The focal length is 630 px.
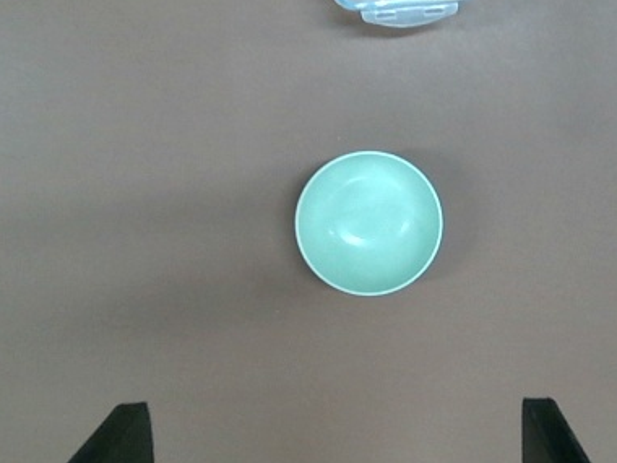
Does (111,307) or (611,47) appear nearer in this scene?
(611,47)

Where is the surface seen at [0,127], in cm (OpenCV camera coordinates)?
(-29.4, -10.1, 63.2)

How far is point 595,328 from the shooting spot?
1.997 ft

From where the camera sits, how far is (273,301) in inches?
25.16

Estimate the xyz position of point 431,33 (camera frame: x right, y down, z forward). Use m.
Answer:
(0.115, -0.186, 0.570)

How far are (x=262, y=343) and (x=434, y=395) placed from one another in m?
0.18

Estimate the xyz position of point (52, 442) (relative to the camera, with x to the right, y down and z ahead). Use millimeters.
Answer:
(-261, 216, 696)

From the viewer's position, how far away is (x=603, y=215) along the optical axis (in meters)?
0.58

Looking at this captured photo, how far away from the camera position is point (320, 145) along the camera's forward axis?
0.60m

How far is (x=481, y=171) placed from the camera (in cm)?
59.1

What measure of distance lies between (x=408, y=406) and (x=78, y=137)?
42.0 cm

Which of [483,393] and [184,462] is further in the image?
[184,462]

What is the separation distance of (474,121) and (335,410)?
12.71 inches

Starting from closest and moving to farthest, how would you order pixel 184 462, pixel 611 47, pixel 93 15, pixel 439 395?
pixel 611 47, pixel 93 15, pixel 439 395, pixel 184 462

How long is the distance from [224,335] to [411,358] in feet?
0.62

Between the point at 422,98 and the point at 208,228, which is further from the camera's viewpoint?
the point at 208,228

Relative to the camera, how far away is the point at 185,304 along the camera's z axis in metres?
0.65

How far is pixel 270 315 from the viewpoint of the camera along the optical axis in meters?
0.64

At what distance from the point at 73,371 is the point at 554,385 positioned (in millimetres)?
487

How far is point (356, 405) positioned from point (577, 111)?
365mm

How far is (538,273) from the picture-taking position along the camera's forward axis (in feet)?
1.98

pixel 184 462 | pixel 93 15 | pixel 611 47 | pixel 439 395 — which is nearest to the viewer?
pixel 611 47

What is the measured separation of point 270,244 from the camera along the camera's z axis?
2.059 feet
